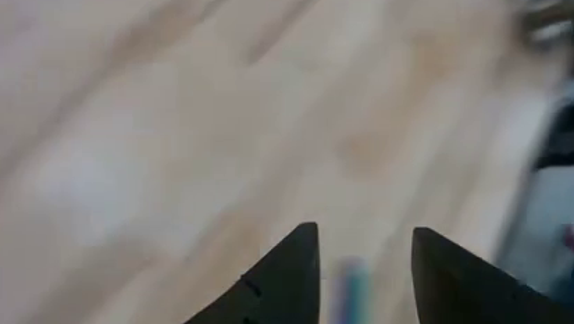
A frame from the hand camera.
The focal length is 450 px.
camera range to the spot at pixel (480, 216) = 44.1cm
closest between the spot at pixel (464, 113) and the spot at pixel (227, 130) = the spot at pixel (227, 130)
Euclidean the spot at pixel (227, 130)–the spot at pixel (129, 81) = 6.4cm
